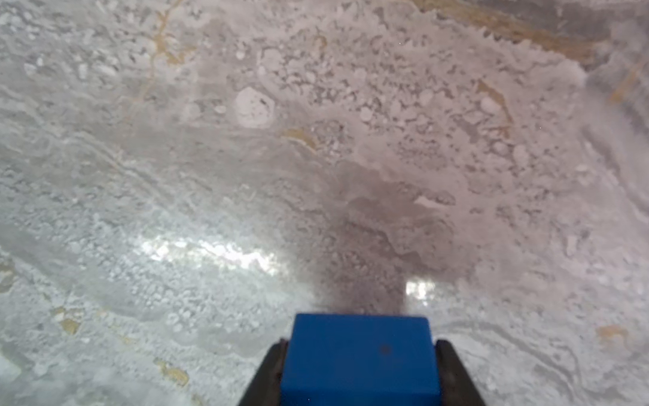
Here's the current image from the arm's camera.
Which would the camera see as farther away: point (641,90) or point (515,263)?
point (515,263)

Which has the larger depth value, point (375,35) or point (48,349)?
point (48,349)

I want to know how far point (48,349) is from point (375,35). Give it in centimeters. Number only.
13.3

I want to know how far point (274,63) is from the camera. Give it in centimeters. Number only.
10.1

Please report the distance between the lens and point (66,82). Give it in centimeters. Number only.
10.8

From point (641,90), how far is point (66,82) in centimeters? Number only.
15.0

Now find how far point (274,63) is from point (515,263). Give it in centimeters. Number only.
8.5

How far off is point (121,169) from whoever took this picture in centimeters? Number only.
11.5

